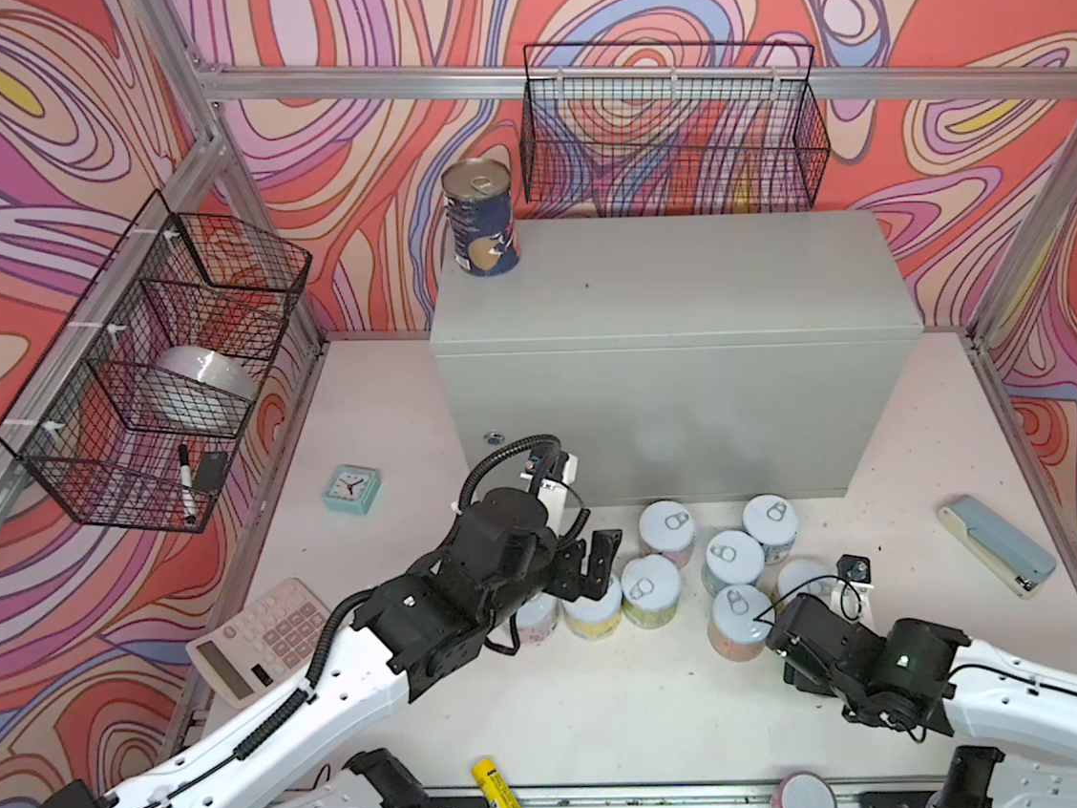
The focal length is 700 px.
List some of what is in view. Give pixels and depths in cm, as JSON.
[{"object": "dark blue tin can", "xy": [477, 191], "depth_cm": 73.4}, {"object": "pink tape roll", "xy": [804, 805], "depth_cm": 72.8}, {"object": "silver tape roll", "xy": [201, 387], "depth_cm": 71.3}, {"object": "back left pink can", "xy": [666, 527], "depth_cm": 92.9}]
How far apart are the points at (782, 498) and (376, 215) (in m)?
0.75
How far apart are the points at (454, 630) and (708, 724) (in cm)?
42.6
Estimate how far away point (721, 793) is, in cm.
78.8
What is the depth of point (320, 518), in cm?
100.0
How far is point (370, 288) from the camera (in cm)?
119.4
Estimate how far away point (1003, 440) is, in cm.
110.3
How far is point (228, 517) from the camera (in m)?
1.00
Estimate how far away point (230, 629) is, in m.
0.87
